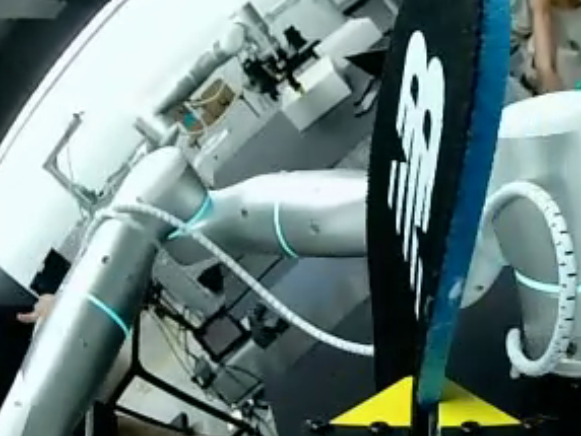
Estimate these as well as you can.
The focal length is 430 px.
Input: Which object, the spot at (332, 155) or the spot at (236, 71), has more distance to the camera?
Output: The spot at (236, 71).
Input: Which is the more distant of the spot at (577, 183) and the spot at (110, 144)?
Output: The spot at (110, 144).
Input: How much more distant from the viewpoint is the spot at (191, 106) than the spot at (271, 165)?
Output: 233 cm.
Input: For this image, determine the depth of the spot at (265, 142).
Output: 229 cm.
